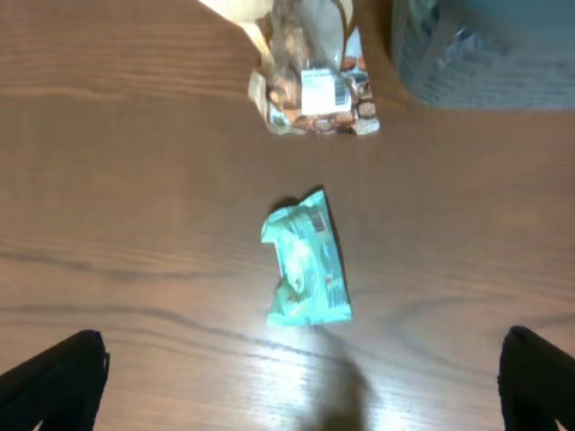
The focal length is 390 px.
The brown wooden table at (65, 180) is less than 1000 mm from camera, true?
[A] No
[B] Yes
-> [B] Yes
The spot at (296, 242) is less than 840 mm from camera, true?
[A] Yes
[B] No
-> [A] Yes
The spot at (135, 335) is less than 820 mm from camera, true?
[A] Yes
[B] No
-> [A] Yes
The small crumpled teal packet at (306, 256) is less than 800 mm from camera, true?
[A] Yes
[B] No
-> [A] Yes
The spot at (482, 384) is less than 160 mm from camera, true?
[A] Yes
[B] No
-> [A] Yes
The spot at (429, 177) is less than 300 mm from camera, true?
[A] No
[B] Yes
-> [A] No
What depth does the camera see the spot at (205, 277) at?
[A] 221 mm
[B] 416 mm
-> [B] 416 mm
